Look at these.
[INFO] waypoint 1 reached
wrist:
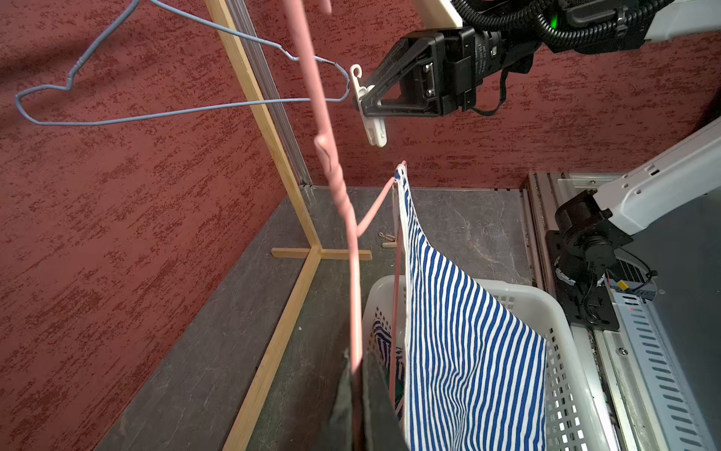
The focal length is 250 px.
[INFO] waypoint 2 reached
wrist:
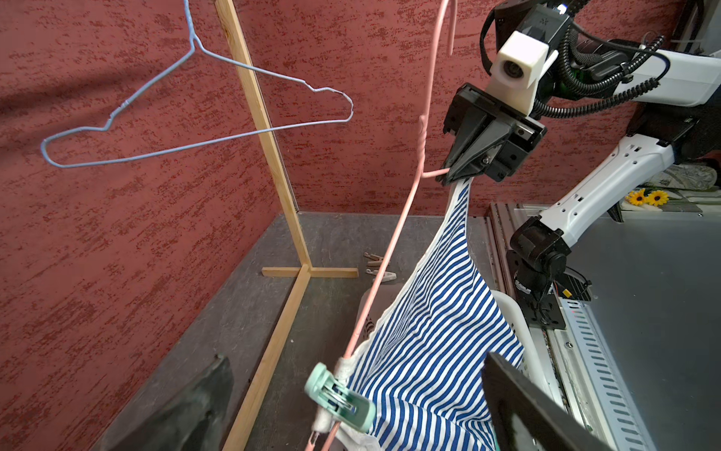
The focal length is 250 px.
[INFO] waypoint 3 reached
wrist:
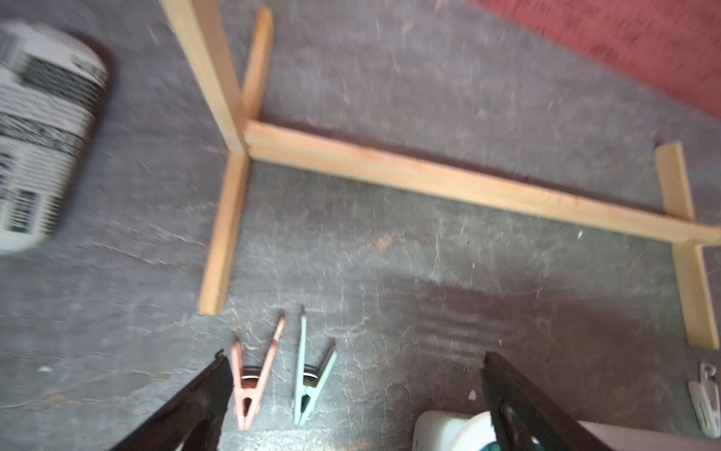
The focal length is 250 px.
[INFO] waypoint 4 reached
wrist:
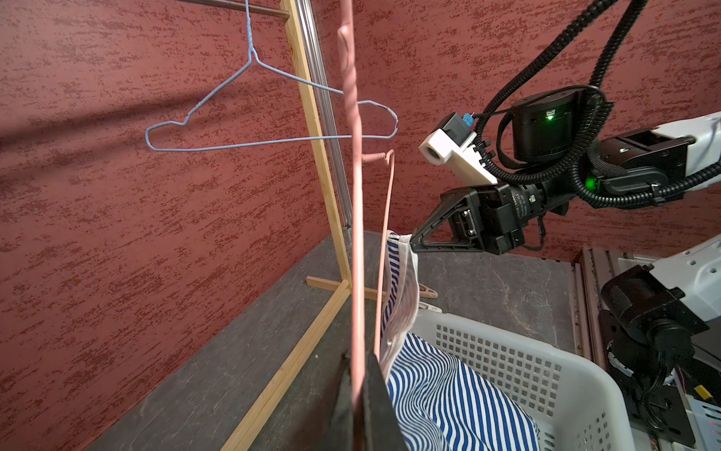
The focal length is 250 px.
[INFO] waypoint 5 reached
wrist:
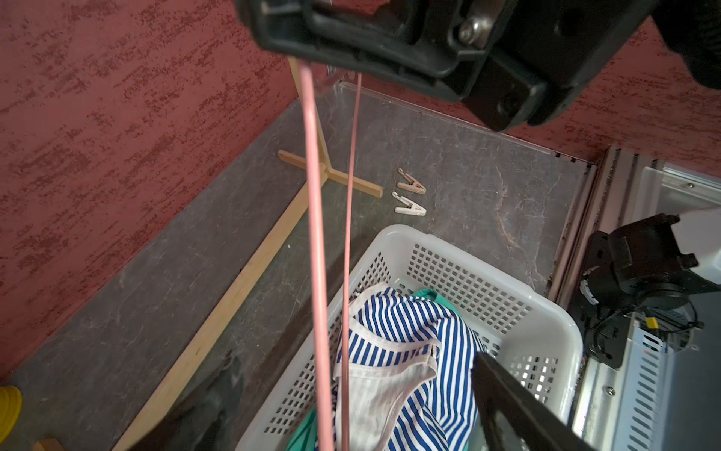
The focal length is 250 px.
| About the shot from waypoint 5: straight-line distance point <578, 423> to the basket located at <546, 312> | 158 mm |
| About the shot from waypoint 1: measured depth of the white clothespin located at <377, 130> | 269 mm |
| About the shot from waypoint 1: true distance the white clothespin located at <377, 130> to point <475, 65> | 104 mm |
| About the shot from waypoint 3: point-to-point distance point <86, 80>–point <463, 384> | 413 mm |
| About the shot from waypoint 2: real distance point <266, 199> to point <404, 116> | 532 mm |
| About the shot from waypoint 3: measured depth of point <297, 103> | 262 mm |
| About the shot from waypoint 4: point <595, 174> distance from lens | 261 mm |
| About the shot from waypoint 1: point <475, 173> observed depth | 741 mm |
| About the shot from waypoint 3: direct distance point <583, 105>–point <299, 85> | 415 mm |
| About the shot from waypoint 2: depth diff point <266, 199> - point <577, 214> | 458 mm |
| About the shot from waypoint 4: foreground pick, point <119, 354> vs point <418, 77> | Point <119, 354> |
